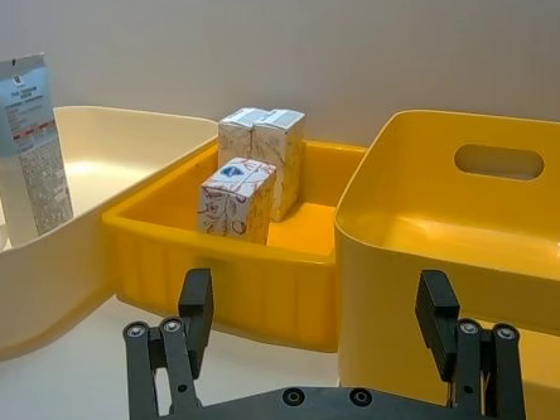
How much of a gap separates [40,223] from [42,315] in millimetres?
79

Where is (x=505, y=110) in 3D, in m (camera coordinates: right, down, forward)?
(0.212, -0.094, 0.458)

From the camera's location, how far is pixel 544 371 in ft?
1.100

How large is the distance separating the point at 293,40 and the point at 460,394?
0.436 meters

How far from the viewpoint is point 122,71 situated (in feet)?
1.946

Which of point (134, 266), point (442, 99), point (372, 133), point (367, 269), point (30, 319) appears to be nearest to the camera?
point (367, 269)

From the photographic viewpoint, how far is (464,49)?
0.449 meters

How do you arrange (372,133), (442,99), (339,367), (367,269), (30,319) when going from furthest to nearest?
(372,133), (442,99), (30,319), (339,367), (367,269)

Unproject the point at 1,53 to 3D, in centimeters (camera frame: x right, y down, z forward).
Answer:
(-36.9, -20.8, 64.9)

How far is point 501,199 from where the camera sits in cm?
48.2

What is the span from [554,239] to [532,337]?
5.83 inches

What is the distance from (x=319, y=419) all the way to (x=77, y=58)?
60.5 cm

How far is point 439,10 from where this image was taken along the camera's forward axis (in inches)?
17.47

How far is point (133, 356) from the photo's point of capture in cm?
14.1

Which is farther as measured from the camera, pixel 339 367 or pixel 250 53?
pixel 250 53

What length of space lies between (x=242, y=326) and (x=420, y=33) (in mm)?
312

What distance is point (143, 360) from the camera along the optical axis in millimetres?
140

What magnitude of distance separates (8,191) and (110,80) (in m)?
0.283

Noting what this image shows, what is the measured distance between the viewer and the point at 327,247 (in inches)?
18.29

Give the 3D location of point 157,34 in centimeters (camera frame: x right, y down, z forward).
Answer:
(-14.0, -20.1, 55.8)

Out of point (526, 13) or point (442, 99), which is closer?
point (526, 13)

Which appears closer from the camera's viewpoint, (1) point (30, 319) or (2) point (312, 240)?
(1) point (30, 319)

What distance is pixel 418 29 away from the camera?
0.457m
